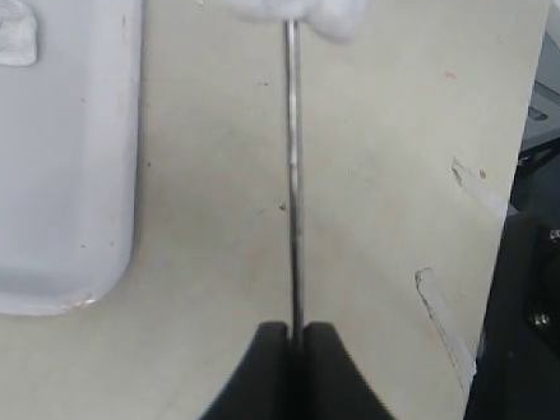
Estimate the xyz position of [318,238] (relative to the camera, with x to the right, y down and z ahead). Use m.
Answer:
(0.020, 0.014, 0.321)

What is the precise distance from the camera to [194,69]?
309mm

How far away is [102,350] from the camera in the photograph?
0.763 ft

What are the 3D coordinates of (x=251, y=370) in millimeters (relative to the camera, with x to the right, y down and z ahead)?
(-4, 24, 96)

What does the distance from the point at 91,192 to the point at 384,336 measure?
166 millimetres

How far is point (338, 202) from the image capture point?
34.0 centimetres

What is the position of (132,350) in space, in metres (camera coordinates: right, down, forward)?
(-0.056, 0.053, 0.239)

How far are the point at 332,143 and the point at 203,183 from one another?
96 mm

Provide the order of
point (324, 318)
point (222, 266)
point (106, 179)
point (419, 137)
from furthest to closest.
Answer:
point (419, 137)
point (324, 318)
point (222, 266)
point (106, 179)

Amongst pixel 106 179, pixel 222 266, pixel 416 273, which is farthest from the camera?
pixel 416 273

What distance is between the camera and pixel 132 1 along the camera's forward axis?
0.292 meters

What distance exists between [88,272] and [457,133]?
0.295 metres

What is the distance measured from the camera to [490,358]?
0.360 metres

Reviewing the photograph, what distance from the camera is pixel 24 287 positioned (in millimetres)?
220

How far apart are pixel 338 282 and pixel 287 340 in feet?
0.700

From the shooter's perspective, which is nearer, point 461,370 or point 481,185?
point 461,370

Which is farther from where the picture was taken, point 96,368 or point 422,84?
point 422,84

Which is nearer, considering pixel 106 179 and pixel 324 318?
pixel 106 179

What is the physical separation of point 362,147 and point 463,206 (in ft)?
0.297

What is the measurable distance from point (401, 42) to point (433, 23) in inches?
2.20

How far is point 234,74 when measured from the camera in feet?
1.067

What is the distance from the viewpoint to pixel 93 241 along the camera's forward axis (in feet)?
0.792

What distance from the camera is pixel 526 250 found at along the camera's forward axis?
40.1 cm
